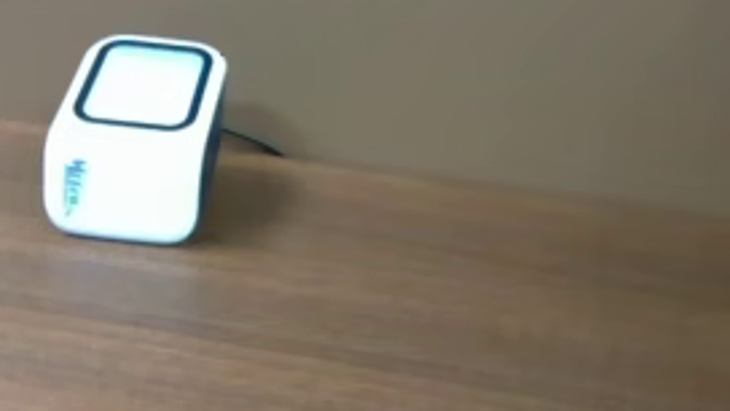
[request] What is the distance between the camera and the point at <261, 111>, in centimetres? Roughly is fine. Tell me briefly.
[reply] I'd say 63 centimetres.
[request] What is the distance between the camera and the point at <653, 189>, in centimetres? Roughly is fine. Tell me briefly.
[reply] I'd say 62 centimetres.
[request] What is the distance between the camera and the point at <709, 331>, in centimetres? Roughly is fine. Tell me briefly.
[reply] I'd say 48 centimetres.
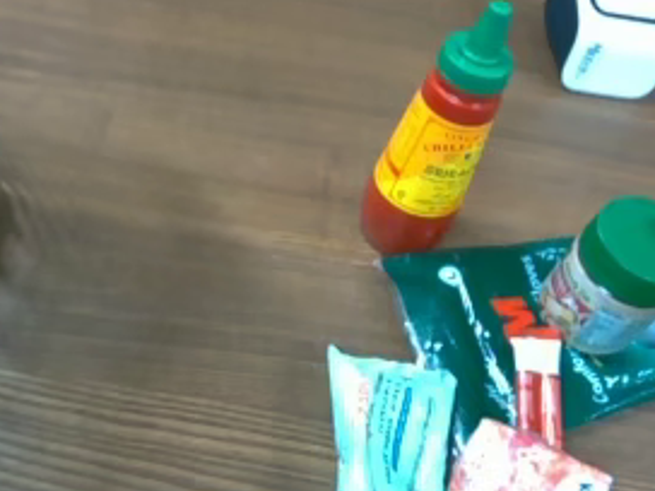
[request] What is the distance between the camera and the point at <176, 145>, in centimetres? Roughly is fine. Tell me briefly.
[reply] I'd say 55 centimetres.
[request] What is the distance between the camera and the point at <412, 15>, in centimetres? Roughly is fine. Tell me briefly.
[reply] I'd say 72 centimetres.
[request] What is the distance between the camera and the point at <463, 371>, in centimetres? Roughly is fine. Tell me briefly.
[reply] I'd say 47 centimetres.
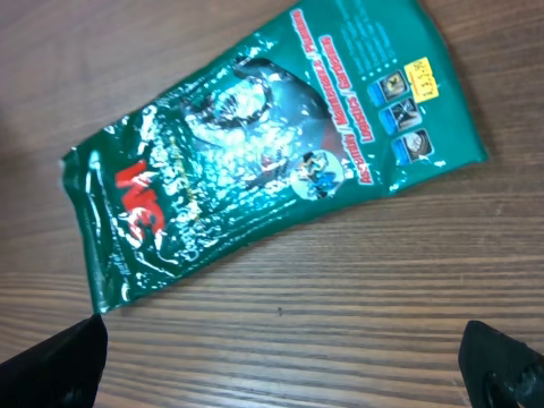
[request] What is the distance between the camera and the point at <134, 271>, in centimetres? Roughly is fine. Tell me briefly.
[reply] I'd say 27 centimetres.
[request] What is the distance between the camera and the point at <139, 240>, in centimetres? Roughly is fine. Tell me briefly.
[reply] I'd say 27 centimetres.
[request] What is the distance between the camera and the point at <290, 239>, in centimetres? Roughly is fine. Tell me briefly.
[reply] I'd say 23 centimetres.
